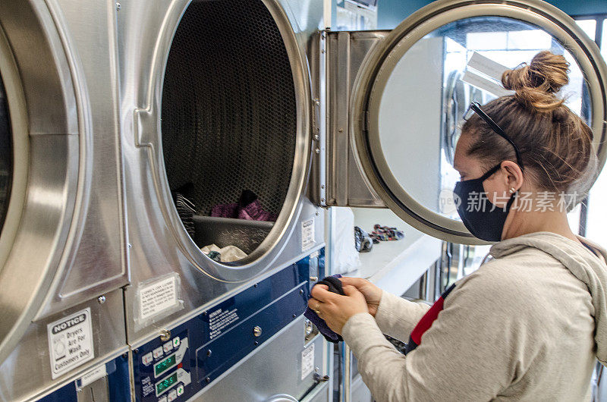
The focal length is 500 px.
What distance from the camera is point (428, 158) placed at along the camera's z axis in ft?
5.16

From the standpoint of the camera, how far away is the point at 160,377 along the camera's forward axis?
1052 mm

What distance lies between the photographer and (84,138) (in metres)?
0.80

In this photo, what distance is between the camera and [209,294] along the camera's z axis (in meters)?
1.18

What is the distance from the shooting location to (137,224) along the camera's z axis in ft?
3.11

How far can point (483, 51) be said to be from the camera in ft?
4.61

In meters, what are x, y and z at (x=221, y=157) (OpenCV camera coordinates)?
(-0.28, -0.15, 1.74)

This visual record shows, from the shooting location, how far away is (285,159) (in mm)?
1631

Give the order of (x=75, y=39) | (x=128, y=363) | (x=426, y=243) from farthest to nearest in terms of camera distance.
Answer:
(x=426, y=243) → (x=128, y=363) → (x=75, y=39)

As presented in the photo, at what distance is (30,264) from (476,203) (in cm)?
96

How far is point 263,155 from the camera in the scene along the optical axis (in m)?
1.68

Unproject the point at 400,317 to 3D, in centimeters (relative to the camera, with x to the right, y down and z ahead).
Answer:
(28, 34, 145)

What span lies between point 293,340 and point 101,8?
3.83 ft

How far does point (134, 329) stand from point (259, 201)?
766 mm

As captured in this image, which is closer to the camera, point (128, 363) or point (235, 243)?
point (128, 363)

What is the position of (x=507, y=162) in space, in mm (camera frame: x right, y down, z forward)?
(443, -83, 1084)

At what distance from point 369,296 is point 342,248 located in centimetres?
67

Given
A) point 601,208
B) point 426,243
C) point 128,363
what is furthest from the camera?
point 601,208

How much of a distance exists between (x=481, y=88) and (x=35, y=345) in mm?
1237

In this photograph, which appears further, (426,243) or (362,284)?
(426,243)

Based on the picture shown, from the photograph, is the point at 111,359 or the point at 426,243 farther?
the point at 426,243

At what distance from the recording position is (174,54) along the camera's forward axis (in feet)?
5.39

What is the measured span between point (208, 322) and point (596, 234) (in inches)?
188
